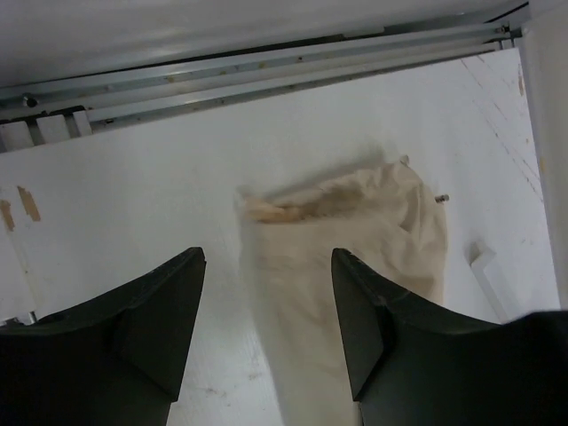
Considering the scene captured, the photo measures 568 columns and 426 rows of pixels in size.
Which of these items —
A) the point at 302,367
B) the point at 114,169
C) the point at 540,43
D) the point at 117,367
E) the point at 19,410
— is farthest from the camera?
the point at 540,43

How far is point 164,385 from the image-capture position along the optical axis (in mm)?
98

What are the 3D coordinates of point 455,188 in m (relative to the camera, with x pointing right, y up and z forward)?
(0.235, 0.041, 0.479)

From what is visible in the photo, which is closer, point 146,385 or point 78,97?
point 146,385

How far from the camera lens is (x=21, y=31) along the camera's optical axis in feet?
0.83

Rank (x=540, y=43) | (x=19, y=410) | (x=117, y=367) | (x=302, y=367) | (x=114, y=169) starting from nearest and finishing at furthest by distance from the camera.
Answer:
(x=19, y=410)
(x=117, y=367)
(x=114, y=169)
(x=302, y=367)
(x=540, y=43)

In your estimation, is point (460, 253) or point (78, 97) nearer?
point (78, 97)

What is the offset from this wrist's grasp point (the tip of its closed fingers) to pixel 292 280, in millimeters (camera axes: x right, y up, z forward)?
(12, -51, 228)

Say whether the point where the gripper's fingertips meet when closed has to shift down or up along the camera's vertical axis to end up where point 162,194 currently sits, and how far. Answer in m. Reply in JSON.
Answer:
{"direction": "up", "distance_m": 0.038}

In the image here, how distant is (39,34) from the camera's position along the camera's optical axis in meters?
0.26

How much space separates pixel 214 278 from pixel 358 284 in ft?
0.88

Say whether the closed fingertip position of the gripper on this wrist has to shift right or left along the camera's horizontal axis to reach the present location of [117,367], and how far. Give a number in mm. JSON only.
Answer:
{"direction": "left", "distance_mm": 29}

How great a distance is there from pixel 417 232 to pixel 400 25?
0.29 m

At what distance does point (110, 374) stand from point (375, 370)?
5.9 centimetres

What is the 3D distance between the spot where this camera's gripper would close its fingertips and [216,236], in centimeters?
21.0

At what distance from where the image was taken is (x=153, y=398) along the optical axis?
0.295 ft

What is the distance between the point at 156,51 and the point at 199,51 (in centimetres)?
4.8

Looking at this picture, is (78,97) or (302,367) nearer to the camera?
(78,97)

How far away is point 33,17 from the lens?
0.25 m

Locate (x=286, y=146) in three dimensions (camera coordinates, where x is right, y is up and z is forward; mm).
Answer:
(0, 77, 377)

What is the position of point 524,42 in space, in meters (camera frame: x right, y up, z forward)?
(0.372, 0.275, 0.537)

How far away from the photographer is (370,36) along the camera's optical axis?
0.47 metres

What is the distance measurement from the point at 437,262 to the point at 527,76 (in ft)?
1.11

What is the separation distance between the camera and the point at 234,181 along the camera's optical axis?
1.166 feet

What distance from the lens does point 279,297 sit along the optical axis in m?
0.37

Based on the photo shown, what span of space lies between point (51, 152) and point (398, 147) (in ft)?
1.23

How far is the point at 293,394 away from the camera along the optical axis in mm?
388
